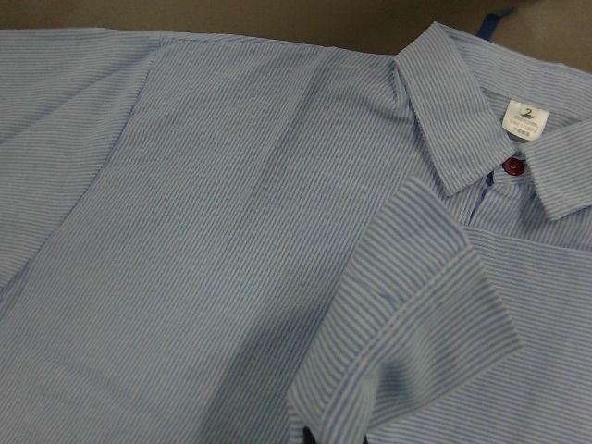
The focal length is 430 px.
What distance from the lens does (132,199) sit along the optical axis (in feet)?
0.972

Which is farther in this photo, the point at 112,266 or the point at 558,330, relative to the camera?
the point at 112,266

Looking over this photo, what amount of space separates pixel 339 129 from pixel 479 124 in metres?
0.092

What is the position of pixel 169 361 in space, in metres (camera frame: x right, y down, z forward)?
(-0.078, 0.086, 0.263)

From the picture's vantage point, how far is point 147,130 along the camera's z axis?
30.9cm

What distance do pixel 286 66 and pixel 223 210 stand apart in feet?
0.383

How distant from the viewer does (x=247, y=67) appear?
313mm

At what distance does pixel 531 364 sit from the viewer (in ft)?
0.793

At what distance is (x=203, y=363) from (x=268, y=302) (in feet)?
0.175

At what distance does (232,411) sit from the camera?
0.817 ft

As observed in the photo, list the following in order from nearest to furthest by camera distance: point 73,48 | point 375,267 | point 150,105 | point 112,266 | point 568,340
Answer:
point 375,267
point 568,340
point 112,266
point 150,105
point 73,48

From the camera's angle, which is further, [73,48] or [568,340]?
[73,48]

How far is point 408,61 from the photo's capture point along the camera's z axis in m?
0.295

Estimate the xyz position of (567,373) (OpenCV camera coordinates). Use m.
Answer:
(0.151, 0.086, 0.239)

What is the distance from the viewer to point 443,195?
276 mm

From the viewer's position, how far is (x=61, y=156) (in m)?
0.312

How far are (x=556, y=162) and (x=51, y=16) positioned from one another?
0.394 meters

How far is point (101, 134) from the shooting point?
31.2 cm

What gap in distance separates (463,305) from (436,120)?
0.166 m

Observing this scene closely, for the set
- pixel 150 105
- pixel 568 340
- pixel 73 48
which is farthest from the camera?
pixel 73 48

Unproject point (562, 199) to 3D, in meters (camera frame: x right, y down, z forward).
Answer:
(0.159, -0.013, 0.255)

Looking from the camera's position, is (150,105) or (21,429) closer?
(21,429)

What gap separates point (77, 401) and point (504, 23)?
381 mm
